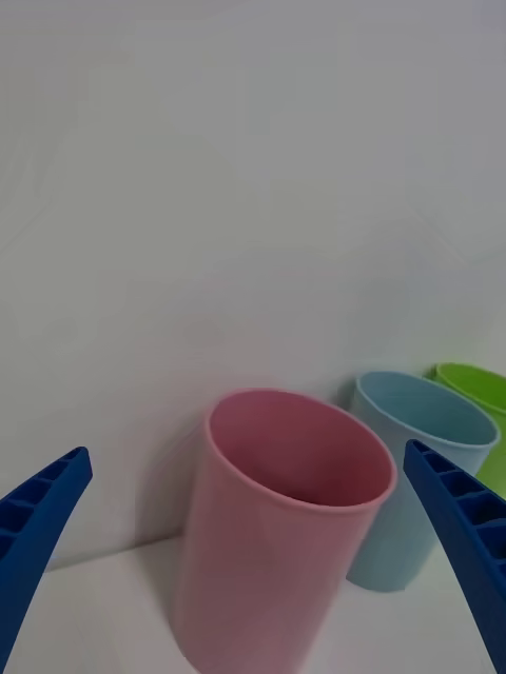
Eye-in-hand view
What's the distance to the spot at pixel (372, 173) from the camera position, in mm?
About 417 millimeters.
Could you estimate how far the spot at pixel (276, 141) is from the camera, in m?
About 0.356 meters.
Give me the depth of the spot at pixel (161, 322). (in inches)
About 14.7 inches.
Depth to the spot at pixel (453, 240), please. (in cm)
About 51.8 centimeters.
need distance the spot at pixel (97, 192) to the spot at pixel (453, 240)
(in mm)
About 426 millimeters.
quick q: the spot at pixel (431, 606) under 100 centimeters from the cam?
Yes.
